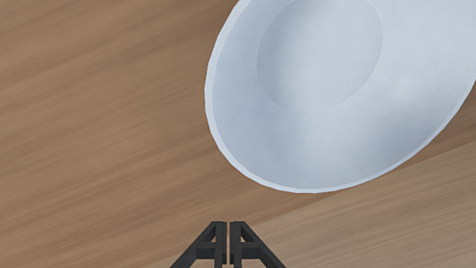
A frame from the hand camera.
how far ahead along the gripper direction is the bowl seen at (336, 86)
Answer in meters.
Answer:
0.085 meters
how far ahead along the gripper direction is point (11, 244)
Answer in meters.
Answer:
0.068 meters
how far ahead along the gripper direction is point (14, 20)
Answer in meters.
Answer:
0.062 meters
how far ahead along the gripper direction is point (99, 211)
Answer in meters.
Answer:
0.075 meters
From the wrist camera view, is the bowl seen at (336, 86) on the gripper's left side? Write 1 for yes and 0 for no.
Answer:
0
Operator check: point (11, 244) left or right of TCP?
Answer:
left
